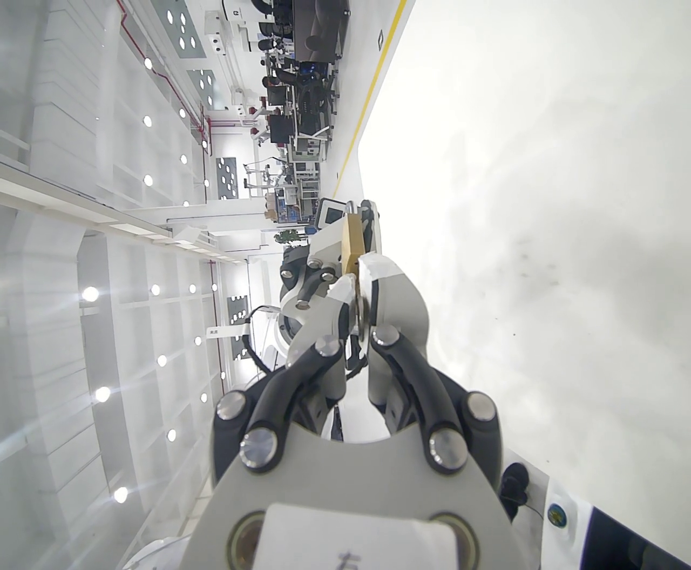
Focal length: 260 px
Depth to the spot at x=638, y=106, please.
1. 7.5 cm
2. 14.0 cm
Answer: 2
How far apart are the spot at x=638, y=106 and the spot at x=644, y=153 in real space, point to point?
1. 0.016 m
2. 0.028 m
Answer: 2
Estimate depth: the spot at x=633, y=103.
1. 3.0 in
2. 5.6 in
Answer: 2
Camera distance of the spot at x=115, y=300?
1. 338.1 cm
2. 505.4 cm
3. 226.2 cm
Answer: 1
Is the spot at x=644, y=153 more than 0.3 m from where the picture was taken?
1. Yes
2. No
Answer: 2
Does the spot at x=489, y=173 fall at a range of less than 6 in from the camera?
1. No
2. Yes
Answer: 1
